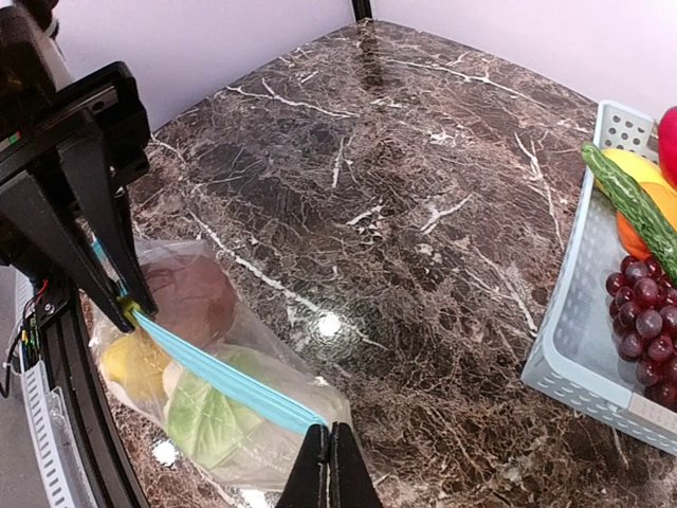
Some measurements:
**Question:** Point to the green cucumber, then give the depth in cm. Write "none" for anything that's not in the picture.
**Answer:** [635, 206], 19.8 cm

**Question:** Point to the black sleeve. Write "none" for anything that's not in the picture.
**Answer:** none

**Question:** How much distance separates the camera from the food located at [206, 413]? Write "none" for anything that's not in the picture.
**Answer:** It's about 13.9 cm away.

